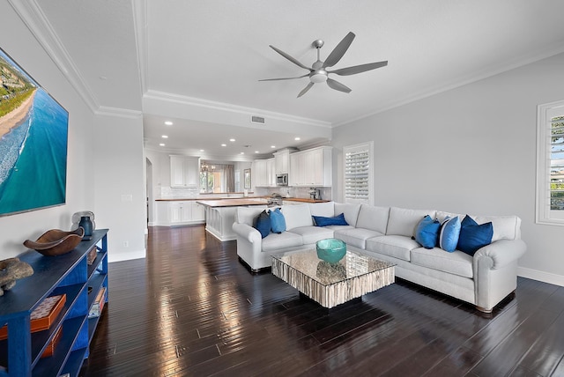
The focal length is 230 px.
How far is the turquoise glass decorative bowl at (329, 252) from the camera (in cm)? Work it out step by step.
Endpoints: (316, 250), (346, 250)
Real span ≈ 35.0 cm
Span in the image = 346 - 316 = 30 px
Depth = focal length · real span / span in the image = 230 · 35.0 / 30 = 268.3 cm
